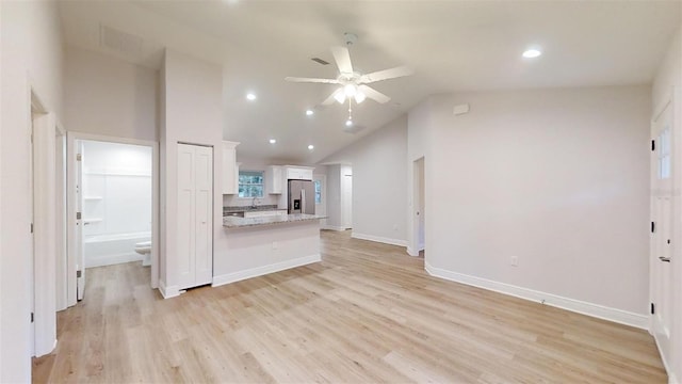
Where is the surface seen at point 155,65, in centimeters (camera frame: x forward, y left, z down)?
(375, 254, -172)

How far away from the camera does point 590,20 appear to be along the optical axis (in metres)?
2.07

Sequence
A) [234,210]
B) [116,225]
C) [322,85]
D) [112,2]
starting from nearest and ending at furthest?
[112,2] < [322,85] < [116,225] < [234,210]

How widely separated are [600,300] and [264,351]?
3.60 m

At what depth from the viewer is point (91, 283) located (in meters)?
3.95

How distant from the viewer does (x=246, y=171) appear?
8.04 meters

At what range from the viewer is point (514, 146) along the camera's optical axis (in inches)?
143

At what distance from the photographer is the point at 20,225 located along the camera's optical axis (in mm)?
1525

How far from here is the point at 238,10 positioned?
2.64m

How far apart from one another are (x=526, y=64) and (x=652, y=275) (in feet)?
8.09

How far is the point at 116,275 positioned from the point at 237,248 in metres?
2.03

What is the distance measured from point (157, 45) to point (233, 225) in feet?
7.88

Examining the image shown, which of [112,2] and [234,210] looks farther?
[234,210]

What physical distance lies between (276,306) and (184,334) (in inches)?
37.5

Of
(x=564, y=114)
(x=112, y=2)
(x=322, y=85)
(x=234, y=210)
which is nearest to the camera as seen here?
(x=112, y=2)

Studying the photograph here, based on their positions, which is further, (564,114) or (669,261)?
(564,114)

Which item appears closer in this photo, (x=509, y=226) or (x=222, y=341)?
(x=222, y=341)

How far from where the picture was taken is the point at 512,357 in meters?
2.29

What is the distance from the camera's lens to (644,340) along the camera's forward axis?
8.41 ft

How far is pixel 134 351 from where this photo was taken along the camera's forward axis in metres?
2.32

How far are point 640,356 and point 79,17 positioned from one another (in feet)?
19.9

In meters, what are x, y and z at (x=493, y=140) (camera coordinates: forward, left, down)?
(3.79, -2.11, -0.71)

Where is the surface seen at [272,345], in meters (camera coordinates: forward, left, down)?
(2.44, 0.61, 1.36)
